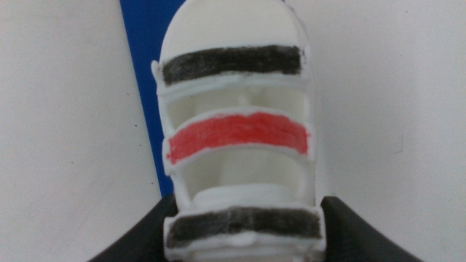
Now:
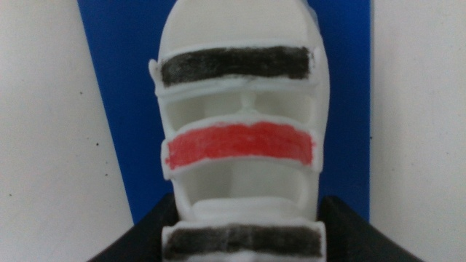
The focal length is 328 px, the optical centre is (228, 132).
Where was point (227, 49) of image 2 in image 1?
moved
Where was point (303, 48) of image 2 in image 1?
moved
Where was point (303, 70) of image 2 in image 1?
moved
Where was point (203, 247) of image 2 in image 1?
moved
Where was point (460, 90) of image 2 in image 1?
[335, 96]
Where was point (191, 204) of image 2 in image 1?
moved
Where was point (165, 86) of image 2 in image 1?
moved
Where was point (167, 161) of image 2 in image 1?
moved
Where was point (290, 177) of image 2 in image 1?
moved
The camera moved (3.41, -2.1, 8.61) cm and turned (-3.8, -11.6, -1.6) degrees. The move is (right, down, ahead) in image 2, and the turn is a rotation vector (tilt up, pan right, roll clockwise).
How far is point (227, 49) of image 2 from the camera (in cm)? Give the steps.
Same point in image 1: it moved, so can't triangulate
Depth ≈ 8.6 cm
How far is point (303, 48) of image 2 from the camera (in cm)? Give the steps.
Same point in image 1: it moved, so can't triangulate
Depth ≈ 8.6 cm
